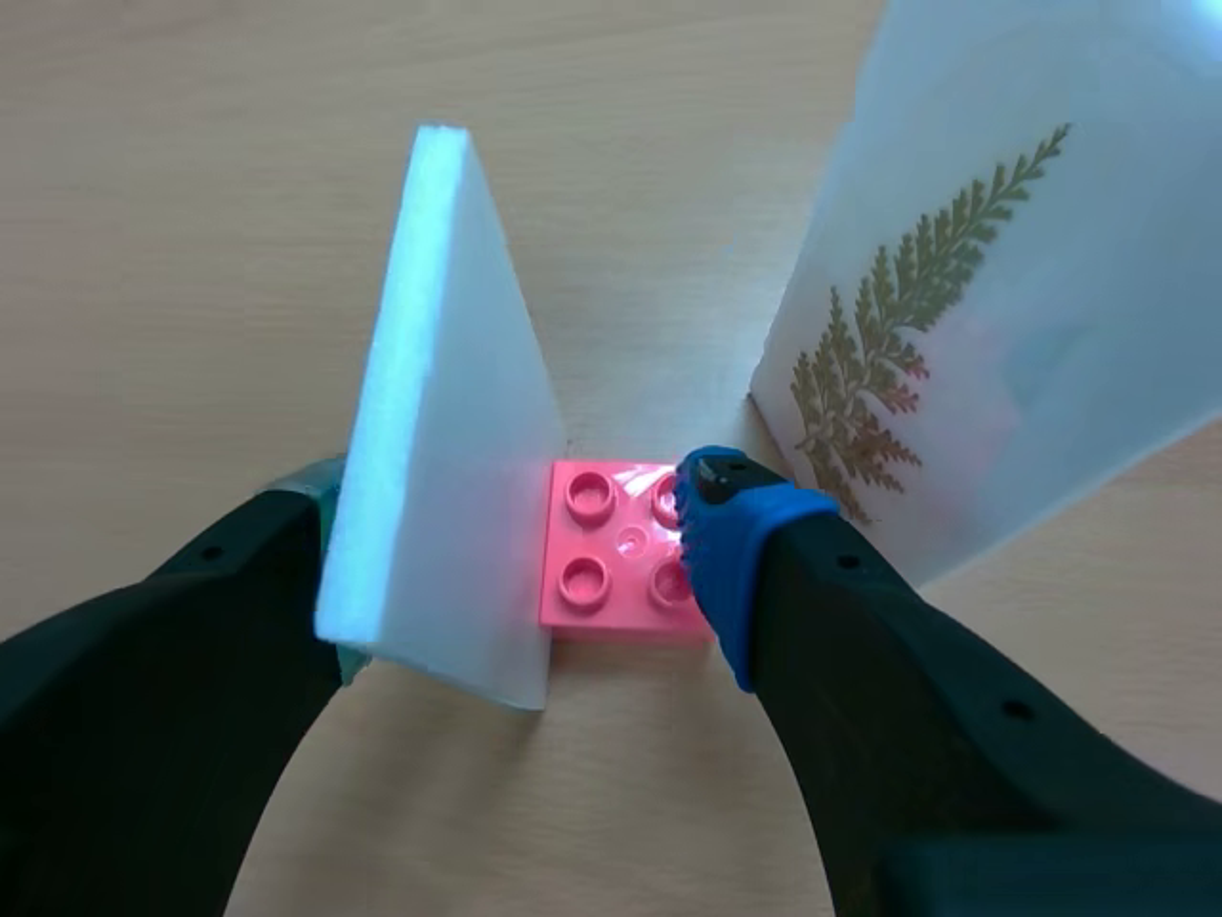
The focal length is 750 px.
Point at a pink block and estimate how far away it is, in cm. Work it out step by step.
Pixel: (613, 574)
Endpoints: (625, 639), (628, 463)
Span in pixels = sqrt((628 - 625)**2 + (639 - 463)**2) = 176 px
True span ~ 3.5 cm
Distance = focal length * true span / span in pixels = 750 * 3.5 / 176 = 14.9 cm
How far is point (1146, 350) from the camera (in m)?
0.07
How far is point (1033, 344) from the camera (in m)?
0.08
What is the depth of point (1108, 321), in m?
0.07
